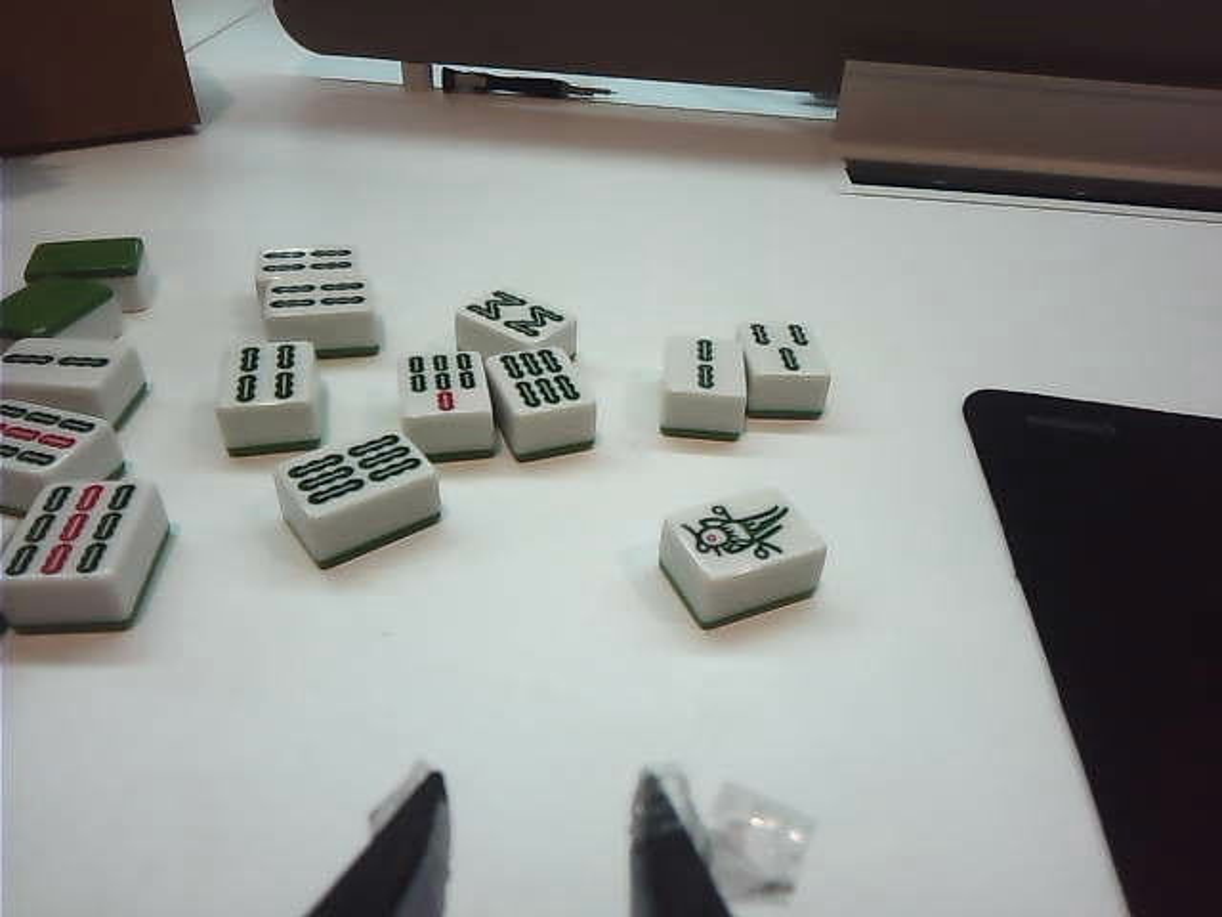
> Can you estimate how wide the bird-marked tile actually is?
Around 1.9 inches.
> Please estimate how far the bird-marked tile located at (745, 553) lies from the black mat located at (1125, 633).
Around 4.9 inches.
